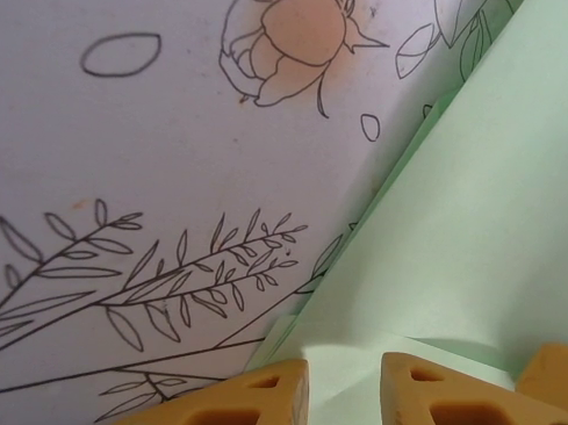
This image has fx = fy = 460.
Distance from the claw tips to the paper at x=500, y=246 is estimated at 0.051 m.
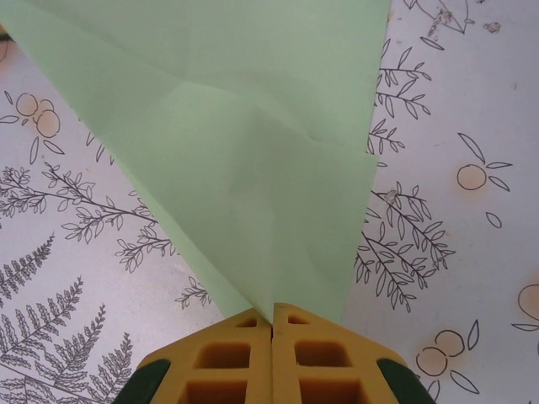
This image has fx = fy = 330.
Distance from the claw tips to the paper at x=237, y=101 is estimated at 0.068 m.
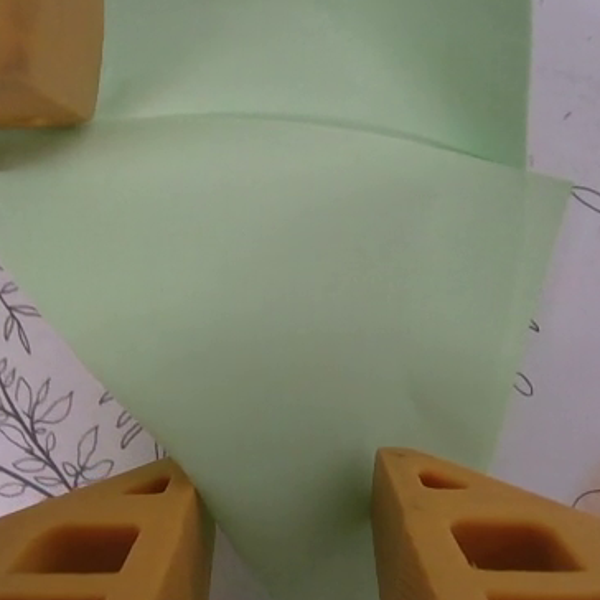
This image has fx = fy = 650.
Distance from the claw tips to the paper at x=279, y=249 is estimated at 0.037 m.
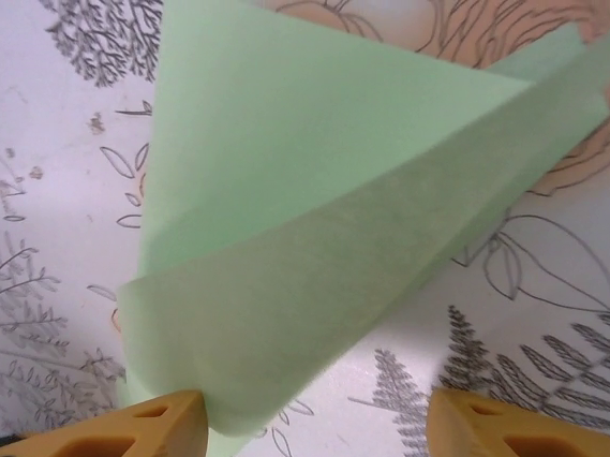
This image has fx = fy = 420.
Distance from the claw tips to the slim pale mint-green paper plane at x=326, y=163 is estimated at 0.053 m.
